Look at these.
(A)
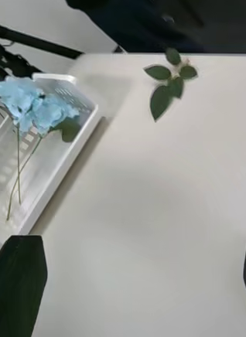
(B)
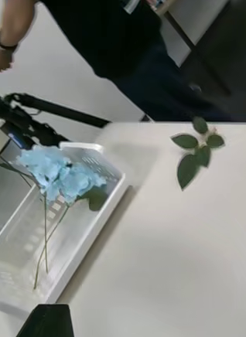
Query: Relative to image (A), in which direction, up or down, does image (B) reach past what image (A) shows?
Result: up
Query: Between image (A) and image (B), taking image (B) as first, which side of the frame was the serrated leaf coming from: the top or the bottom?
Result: the bottom
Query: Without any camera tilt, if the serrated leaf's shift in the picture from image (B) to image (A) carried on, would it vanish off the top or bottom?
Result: top
